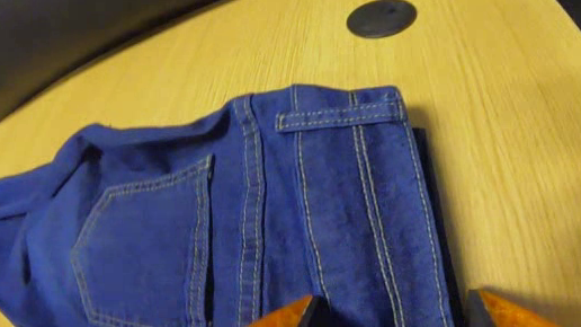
What's the depth to the surface at (x=316, y=60)?
Options: 24 centimetres | 63 centimetres | 39 centimetres
24 centimetres
Can you tell how far the table at (x=551, y=169) is from the camera?
Options: 26 centimetres | 14 centimetres | 7 centimetres | 49 centimetres
14 centimetres
How far would I have to move to get from the surface at (x=316, y=60) to the jeans at (x=235, y=237) in a straight line?
Options: 30 centimetres | 14 centimetres | 7 centimetres | 3 centimetres
14 centimetres
What's the distance to the jeans at (x=235, y=237) from the camera position?
Options: 18 centimetres | 67 centimetres | 34 centimetres | 129 centimetres
18 centimetres
Please determine whether the surface at (x=221, y=189) is closer to the camera than the surface at (x=339, y=21).
Options: No | Yes
Yes
How far is the surface at (x=440, y=144) from me, looking through this camera?
Options: 17 centimetres | 35 centimetres
17 centimetres
